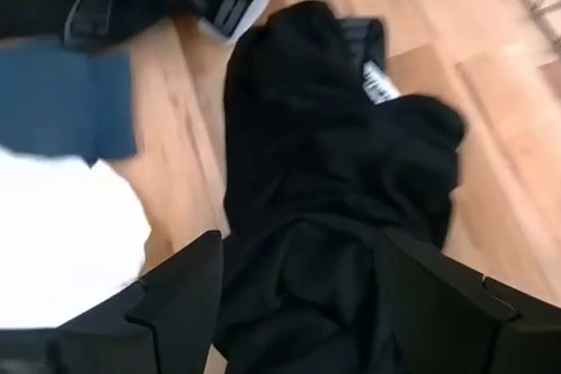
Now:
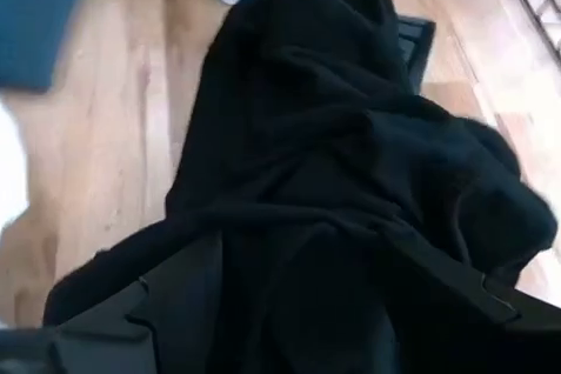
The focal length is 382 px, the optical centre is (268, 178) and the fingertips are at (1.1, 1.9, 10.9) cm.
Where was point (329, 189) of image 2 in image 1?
[308, 188]
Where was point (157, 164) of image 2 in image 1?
[212, 179]
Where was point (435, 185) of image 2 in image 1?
[371, 168]
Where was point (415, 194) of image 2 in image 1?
[359, 174]
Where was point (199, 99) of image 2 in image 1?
[227, 133]
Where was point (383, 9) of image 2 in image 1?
[328, 35]
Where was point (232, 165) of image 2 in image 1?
[254, 178]
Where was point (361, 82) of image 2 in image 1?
[321, 100]
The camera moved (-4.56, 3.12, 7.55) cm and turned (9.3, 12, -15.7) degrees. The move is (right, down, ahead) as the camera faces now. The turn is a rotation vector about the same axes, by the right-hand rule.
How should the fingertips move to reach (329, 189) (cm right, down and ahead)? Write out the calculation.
Same point in image 1: (308, 188)
Lens distortion: small
Without the rotation = (308, 188) rotated by (-9.3, -12, 15.7) degrees = (216, 250)
Shift in x = 216 - 329 = -113 px
Pixels from centre = 216 - 268 = -52 px
Depth = (focal length · move right - pixels from centre · move ahead) / shift = (382 · (-4.56) - (-52) · 7.55) / (-113) = (-1741.92 - (-392.6)) / (-113) = -1349.32 / (-113) = 11.9 cm
Right of the camera = (x - centre x) · depth / focal length = (329 - 268) · 11.9 / 382 = 1.9 cm
Down from the camera = (y - centre y) · depth / focal length = (189 - 178) · 11.9 / 382 = 0.3 cm
From the fingertips = (right, down, depth) - fingertips = (1.9, 0.3, 11.9) - (1.1, 1.9, 10.9) = (0.8, -1.6, 1.0) cm
Between the fingers? maybe
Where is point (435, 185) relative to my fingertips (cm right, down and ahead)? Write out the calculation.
Same point in image 1: (371, 168)
Lens distortion: small
Without the rotation = (371, 168) rotated by (-9.3, -12, 15.7) degrees = (281, 246)
Shift in x = 281 - 435 = -154 px
Pixels from centre = 281 - 268 = 13 px
Depth = (focal length · move right - pixels from centre · move ahead) / shift = (382 · (-4.56) - 13 · 7.55) / (-154) = (-1741.92 - 98.15) / (-154) = -1840.07 / (-154) = 11.9 cm
Right of the camera = (x - centre x) · depth / focal length = (435 - 268) · 11.9 / 382 = 5.2 cm
Down from the camera = (y - centre y) · depth / focal length = (185 - 178) · 11.9 / 382 = 0.2 cm
From the fingertips = (right, down, depth) - fingertips = (5.2, 0.2, 11.9) - (1.1, 1.9, 10.9) = (4.1, -1.7, 1.0) cm
Between the fingers? no
